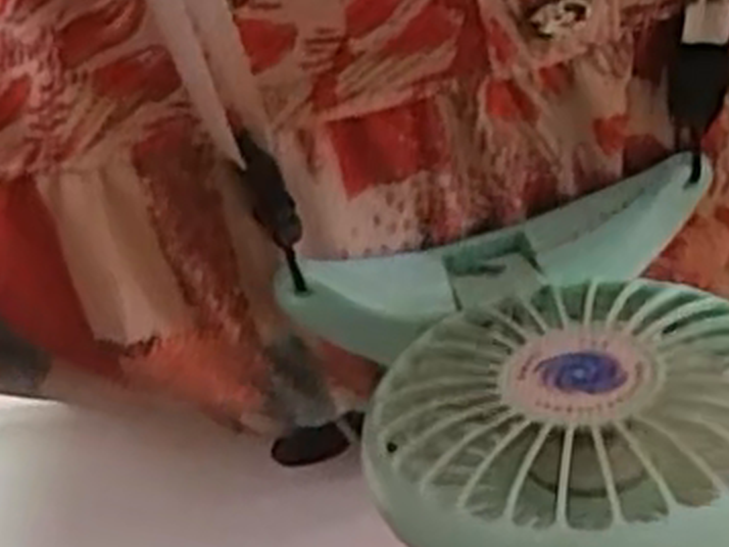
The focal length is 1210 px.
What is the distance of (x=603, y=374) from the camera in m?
0.224

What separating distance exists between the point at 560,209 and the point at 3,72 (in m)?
0.131

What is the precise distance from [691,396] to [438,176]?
7.0 centimetres

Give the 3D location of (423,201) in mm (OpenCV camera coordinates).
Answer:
(13, -15, 257)

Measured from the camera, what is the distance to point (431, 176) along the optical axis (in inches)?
9.88

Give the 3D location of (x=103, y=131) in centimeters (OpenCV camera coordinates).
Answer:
(-4.6, -2.5, 21.1)

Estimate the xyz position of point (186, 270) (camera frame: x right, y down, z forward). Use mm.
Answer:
(-35, -1, 237)

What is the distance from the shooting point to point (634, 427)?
8.25 inches

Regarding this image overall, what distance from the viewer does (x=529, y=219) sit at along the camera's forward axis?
0.276 m

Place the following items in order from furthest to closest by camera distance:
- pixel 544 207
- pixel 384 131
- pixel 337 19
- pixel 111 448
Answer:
1. pixel 111 448
2. pixel 544 207
3. pixel 384 131
4. pixel 337 19

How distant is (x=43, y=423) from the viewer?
486 mm

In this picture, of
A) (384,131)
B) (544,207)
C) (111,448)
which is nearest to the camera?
(384,131)

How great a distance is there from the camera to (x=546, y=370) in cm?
22.6

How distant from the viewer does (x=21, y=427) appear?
488 mm

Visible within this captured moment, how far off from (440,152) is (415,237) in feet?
0.088

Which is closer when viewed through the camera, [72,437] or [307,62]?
[307,62]

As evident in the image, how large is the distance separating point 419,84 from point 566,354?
5.8cm

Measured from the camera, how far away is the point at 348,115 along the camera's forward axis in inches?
9.04

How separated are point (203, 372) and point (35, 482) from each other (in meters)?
0.236

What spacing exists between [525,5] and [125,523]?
0.980 ft

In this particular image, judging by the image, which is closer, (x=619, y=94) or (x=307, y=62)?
(x=307, y=62)

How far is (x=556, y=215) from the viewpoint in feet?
0.890

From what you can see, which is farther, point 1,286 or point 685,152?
point 685,152
